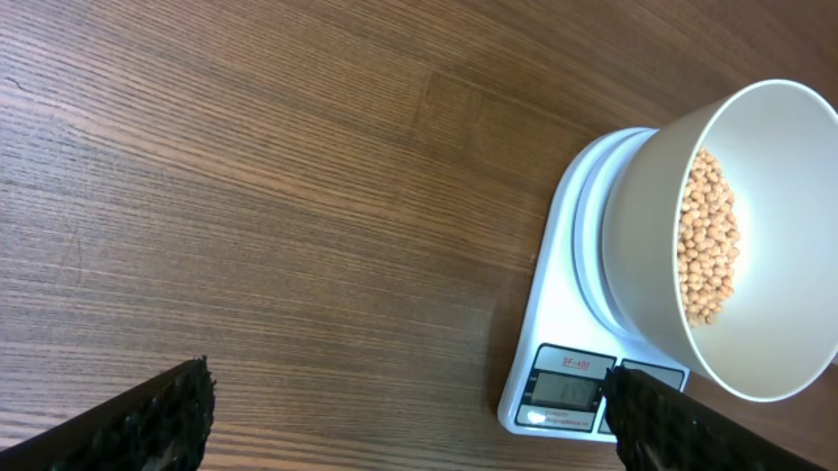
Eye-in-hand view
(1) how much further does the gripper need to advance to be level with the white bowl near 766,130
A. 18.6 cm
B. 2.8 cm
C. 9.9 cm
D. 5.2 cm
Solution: A
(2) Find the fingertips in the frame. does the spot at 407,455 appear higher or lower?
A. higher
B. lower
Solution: B
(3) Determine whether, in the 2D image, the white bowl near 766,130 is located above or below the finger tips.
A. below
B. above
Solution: B
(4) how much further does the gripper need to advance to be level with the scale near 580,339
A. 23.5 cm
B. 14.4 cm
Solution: B
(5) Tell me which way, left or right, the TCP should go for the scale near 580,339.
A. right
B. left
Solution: A
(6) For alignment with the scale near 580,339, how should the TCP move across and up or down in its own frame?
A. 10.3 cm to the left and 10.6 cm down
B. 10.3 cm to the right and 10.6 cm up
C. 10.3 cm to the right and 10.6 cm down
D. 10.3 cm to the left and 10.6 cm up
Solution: C
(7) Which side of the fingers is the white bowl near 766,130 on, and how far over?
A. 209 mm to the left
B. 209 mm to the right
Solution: B
